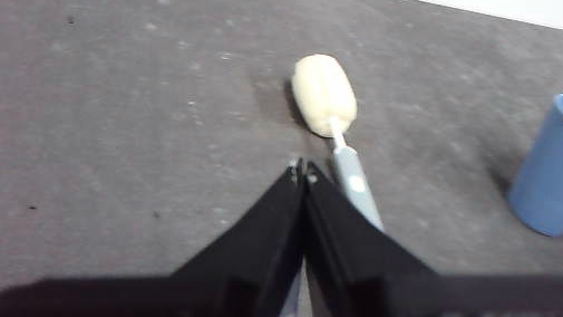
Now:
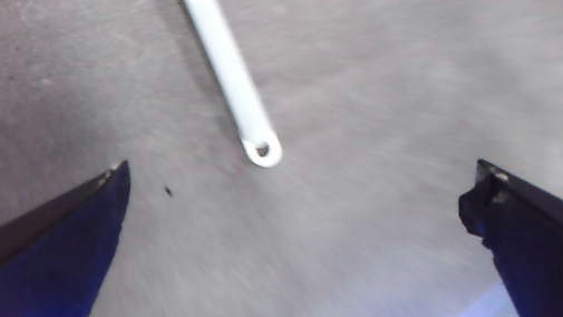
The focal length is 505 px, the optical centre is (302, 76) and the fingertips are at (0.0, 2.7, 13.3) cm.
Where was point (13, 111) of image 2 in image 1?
[195, 236]
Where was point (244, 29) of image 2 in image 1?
[391, 229]
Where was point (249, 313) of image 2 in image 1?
out of view
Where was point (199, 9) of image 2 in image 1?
[357, 197]
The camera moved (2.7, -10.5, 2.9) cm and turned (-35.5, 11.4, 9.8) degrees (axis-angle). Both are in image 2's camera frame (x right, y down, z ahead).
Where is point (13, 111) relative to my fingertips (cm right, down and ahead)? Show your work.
In image 1: (195, 236)
Lens distortion: small
Without the rotation = (195, 236) rotated by (35.5, -11.4, -9.8) degrees = (86, -60)
Disparity in y = -60 - 111 = -171 px
Pixels from centre = -60 - 76 = -136 px
Depth = (focal length × move down - pixels from centre × move ahead) / disparity = (505 × (-10.5) - (-136) × 2.9) / (-171) = (-5302.5 - (-394.4)) / (-171) = -4908.1 / (-171) = 28.7 cm
Right of the camera ≈ -16.3 cm
Down from the camera ≈ 1.9 cm
Offset = (right, down, depth) - fingertips = (-16.3, 1.9, 28.7) - (0.0, 2.7, 13.3) = (-16.3, -0.8, 15.4) cm
Between the fingers? no
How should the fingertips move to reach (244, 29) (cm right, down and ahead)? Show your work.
In image 1: (391, 229)
Lens distortion: small
Without the rotation = (391, 229) rotated by (35.5, -11.4, -9.8) degrees = (284, -103)
Disparity in y = -103 - 29 = -132 px
Pixels from centre = -103 - 76 = -179 px
Depth = (focal length × move down - pixels from centre × move ahead) / disparity = (505 × (-10.5) - (-179) × 2.9) / (-132) = (-5302.5 - (-519.1)) / (-132) = -4783.4 / (-132) = 36.2 cm
Right of the camera = (x - centre x) × depth / focal length = (244 - 302) × 36.2 / 505 = -4.2 cm
Down from the camera = (y - centre y) × depth / focal length = (29 - 76) × 36.2 / 505 = -3.4 cm
Offset = (right, down, depth) - fingertips = (-4.2, -3.4, 36.2) - (0.0, 2.7, 13.3) = (-4.2, -6.1, 22.9) cm
Between the fingers? no
